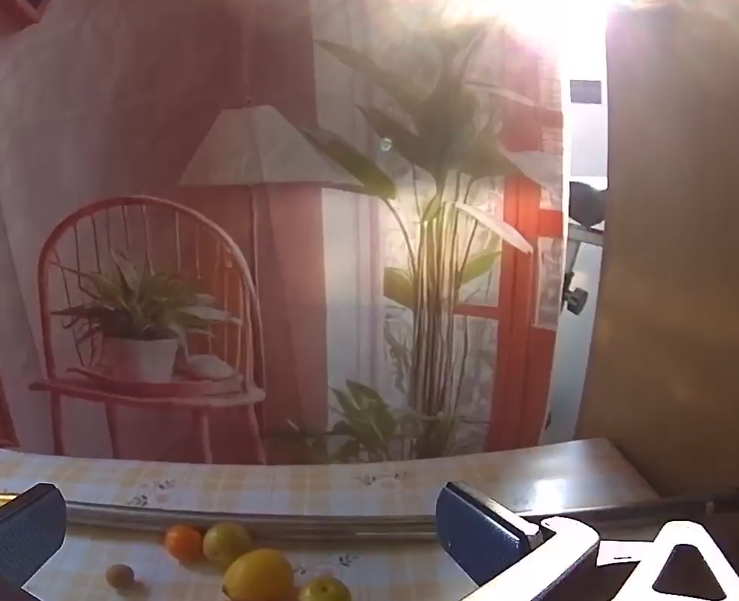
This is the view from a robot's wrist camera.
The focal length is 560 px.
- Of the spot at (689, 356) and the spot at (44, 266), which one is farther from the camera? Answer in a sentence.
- It would be the spot at (44, 266).
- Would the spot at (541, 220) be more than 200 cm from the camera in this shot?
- No
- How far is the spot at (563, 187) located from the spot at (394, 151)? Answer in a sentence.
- They're about 27.1 cm apart.
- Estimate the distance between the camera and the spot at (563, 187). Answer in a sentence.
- The depth is 85.2 cm.
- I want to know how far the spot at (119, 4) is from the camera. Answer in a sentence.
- The depth is 76.1 cm.
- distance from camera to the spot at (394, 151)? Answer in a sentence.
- The depth is 84.3 cm.
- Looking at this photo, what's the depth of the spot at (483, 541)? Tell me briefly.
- About 10.3 cm from the camera.
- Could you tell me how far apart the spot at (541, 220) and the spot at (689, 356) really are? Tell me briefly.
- Somewhere around 32.3 cm.
